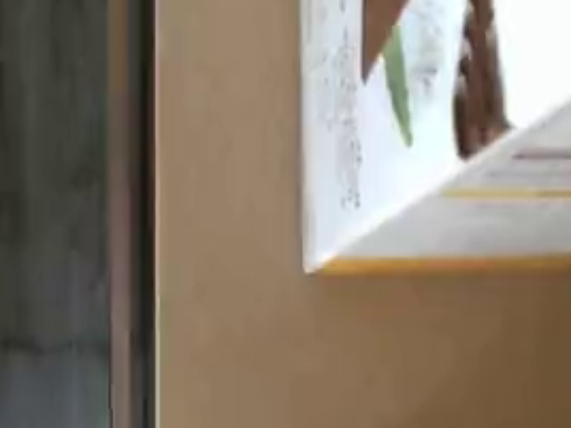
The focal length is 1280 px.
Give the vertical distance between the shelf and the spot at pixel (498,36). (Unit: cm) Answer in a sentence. Relative to the shelf, the height of the spot at pixel (498,36) is 13.0 cm.
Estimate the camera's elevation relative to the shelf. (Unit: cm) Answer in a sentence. The camera is 25.4 cm above the shelf.
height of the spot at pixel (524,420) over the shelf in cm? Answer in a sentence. The spot at pixel (524,420) is 0.0 cm above the shelf.
